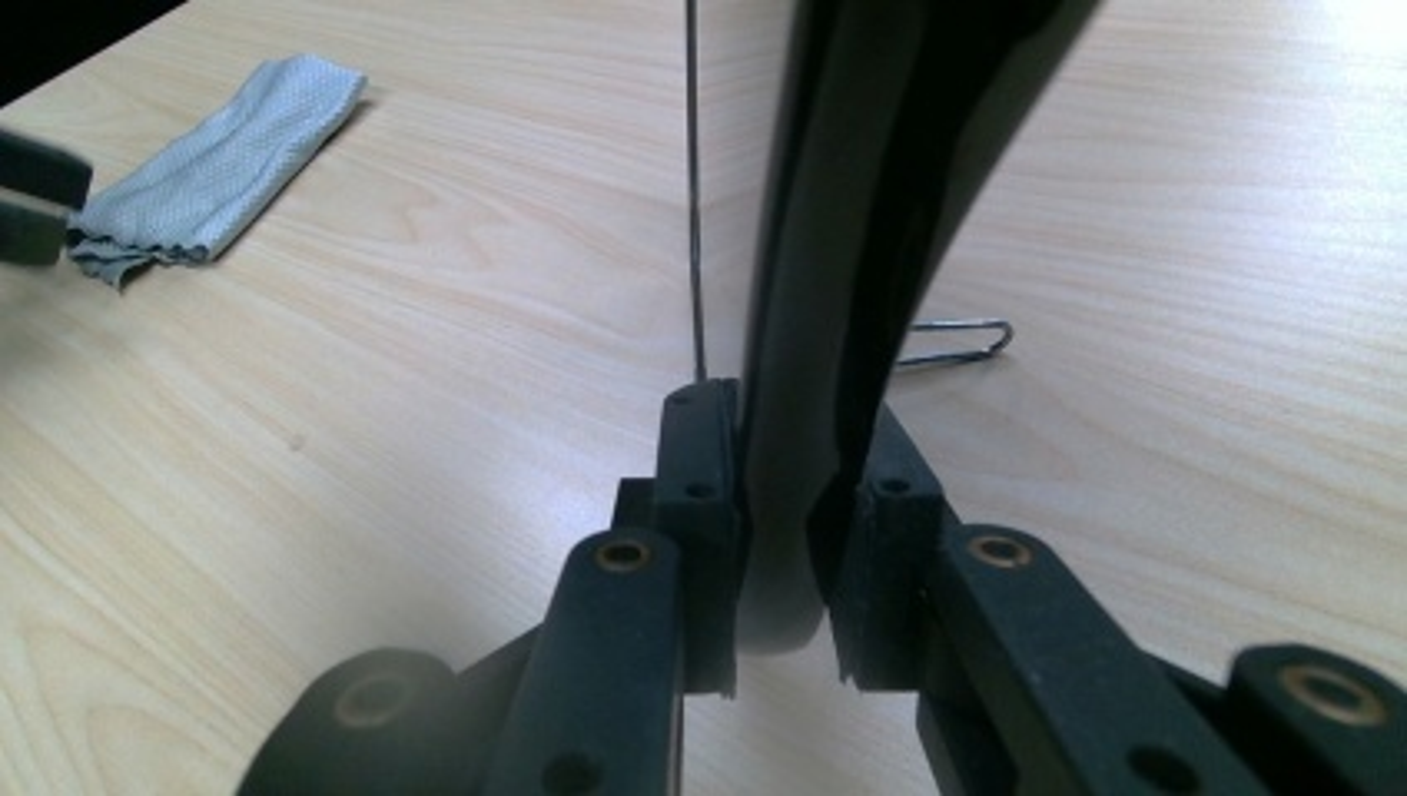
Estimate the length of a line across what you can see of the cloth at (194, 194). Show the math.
Real span ≈ 14.5 cm
Endpoints: (95, 273), (353, 70)
Apparent span = √((353 − 95)² + (273 − 70)²) = 328 px
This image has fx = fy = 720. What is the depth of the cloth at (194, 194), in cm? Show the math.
Distance = focal length × real span / apparent span = 720 × 14.5 / 328 = 31.8 cm
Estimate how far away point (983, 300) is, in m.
0.21
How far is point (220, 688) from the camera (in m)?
0.18
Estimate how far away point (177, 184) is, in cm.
32.4
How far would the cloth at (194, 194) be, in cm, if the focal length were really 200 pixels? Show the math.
Distance = focal length × real span / apparent span = 200 × 14.5 / 328 = 8.8 cm
